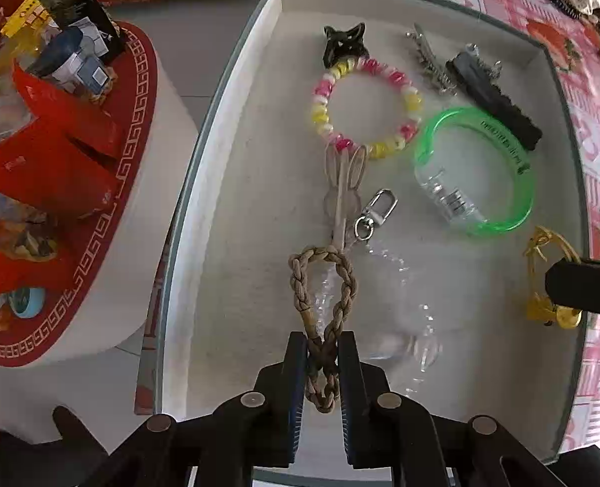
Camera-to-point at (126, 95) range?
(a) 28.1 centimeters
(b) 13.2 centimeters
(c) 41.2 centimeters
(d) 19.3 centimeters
c
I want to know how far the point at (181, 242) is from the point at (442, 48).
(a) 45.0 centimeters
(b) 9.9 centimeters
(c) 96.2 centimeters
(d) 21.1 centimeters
d
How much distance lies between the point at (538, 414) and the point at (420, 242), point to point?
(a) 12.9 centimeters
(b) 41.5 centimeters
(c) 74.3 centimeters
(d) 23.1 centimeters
a
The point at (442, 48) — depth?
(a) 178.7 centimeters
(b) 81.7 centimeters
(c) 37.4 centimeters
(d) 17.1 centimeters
d
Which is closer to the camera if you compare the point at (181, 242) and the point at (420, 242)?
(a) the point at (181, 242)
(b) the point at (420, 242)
a
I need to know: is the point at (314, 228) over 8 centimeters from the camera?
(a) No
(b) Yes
b
